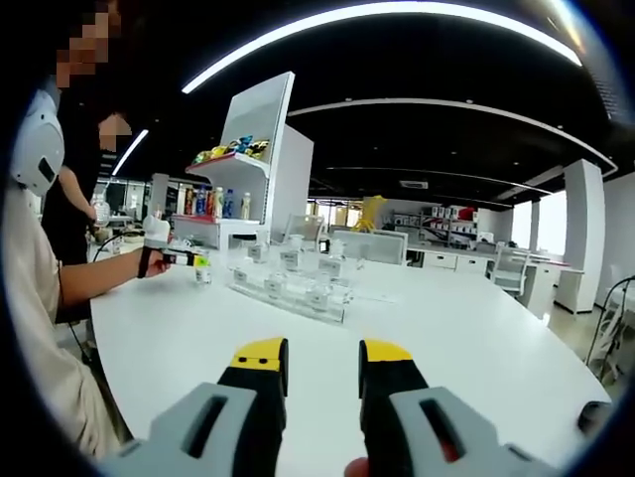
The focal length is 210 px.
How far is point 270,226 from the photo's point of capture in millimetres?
1349

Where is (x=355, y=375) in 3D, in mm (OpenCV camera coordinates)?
(40, 184, 237)

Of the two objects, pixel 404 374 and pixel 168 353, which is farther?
pixel 168 353

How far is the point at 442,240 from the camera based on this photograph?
501.4 centimetres

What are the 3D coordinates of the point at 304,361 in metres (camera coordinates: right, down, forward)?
(-0.031, 0.175, 0.262)

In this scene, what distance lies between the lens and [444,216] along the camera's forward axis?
16.180ft

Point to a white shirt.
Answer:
(36,288)

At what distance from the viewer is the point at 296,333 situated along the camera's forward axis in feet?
1.111

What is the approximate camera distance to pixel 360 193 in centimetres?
584.3

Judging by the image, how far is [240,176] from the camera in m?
1.324

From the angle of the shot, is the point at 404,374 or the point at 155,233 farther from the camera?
the point at 155,233

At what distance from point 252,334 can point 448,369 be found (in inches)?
12.73

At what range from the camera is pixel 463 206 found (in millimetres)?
4791

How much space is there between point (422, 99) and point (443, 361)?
2.987 meters

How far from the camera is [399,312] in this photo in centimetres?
45.9

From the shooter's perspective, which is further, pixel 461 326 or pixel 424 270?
pixel 424 270

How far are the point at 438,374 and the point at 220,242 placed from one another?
3.549 ft

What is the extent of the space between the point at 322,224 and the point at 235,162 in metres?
1.430
